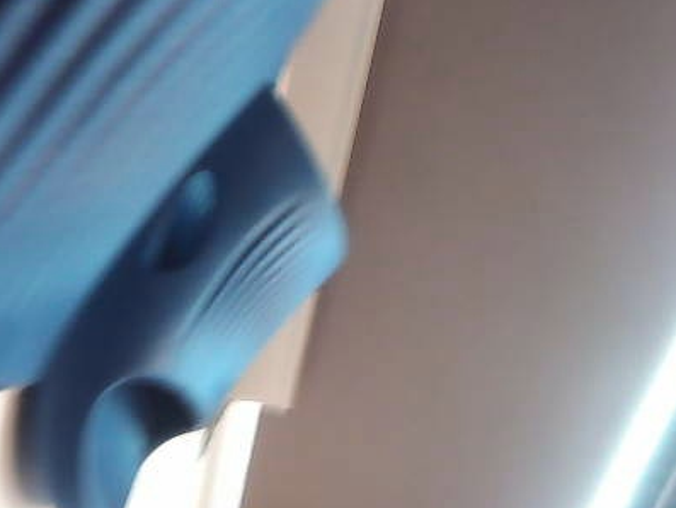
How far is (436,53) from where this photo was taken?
575 millimetres

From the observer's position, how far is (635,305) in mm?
622

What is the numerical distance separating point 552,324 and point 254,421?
0.955 feet

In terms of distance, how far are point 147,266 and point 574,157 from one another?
1.352 ft

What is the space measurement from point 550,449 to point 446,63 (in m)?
0.343

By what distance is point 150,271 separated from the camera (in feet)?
0.847

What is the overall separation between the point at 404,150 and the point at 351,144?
41mm

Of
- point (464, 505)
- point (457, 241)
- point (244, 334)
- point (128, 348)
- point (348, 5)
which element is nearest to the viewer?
point (128, 348)

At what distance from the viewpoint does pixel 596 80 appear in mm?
563

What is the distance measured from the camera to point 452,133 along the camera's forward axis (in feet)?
1.953

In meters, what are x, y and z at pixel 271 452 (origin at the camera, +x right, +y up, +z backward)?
(-0.065, -0.194, -0.746)

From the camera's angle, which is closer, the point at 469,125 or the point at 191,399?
the point at 191,399

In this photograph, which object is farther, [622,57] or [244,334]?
[622,57]

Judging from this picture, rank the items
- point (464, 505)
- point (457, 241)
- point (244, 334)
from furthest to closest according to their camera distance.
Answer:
point (464, 505)
point (457, 241)
point (244, 334)

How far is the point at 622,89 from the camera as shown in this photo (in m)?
0.562

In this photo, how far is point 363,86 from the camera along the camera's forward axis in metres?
0.585

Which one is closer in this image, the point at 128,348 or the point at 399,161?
the point at 128,348

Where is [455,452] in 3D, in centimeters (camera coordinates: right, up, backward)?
(10.6, -18.0, -70.3)

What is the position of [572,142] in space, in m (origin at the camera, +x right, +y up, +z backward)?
(0.170, 0.081, -0.582)

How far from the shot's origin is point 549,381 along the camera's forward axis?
0.659 metres

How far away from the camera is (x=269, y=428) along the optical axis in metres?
0.735

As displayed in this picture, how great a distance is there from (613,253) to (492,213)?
9.5cm

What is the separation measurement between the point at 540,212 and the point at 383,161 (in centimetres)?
12.6
